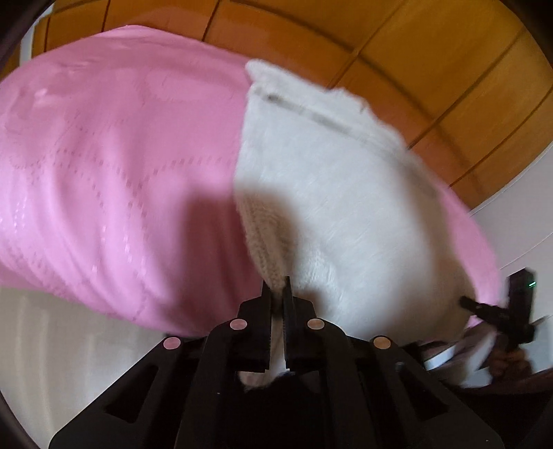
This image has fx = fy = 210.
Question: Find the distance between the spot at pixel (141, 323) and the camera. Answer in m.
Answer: Roughly 0.122 m from the viewpoint.

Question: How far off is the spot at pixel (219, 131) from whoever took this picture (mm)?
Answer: Roughly 199 mm.

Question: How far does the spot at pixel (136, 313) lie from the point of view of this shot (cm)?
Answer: It's about 12.0 cm away.

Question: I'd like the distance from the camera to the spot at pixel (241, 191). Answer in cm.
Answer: It's about 17.5 cm away.

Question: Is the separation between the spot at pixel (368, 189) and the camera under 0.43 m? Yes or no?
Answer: yes

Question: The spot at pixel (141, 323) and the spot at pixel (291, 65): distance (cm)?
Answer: That's roughly 65.0 cm.

